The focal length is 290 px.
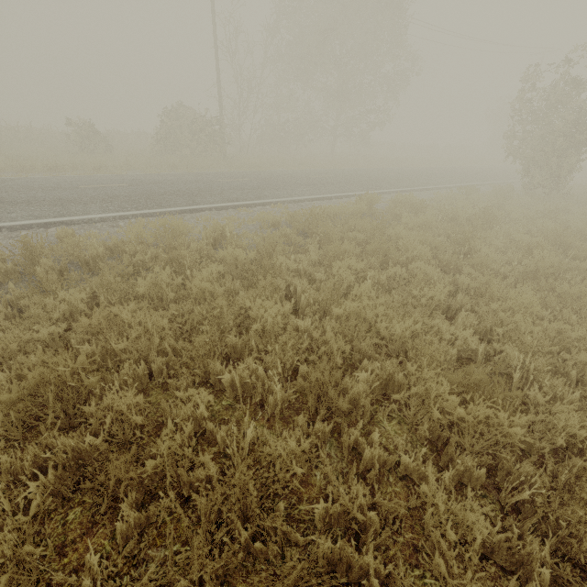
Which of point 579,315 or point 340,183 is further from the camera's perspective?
point 340,183

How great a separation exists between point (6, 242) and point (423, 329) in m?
8.31

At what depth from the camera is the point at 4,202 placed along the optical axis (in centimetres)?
800

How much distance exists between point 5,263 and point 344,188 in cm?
1164

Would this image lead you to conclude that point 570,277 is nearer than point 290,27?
Yes

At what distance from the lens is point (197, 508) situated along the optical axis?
2.30 metres

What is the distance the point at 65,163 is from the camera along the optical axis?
14.8 meters

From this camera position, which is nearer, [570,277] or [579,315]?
[579,315]

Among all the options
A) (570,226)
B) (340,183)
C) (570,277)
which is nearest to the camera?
(570,277)

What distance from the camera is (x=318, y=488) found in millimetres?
2473

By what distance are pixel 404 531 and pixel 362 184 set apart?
14084 mm

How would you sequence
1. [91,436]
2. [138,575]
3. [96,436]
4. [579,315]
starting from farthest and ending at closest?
[579,315] > [96,436] > [91,436] > [138,575]

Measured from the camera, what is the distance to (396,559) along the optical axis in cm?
209

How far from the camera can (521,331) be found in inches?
154

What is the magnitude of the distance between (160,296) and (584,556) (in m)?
5.02

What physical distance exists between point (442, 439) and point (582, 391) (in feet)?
5.87

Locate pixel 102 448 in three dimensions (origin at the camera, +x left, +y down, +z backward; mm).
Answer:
(1605, 1305, -2463)

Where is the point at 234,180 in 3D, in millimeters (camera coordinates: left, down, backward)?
(2616, -5008, -12977)

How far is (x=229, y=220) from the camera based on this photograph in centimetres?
793

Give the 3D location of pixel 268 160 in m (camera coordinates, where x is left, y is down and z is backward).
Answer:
(1.86, -9.85, -21.66)
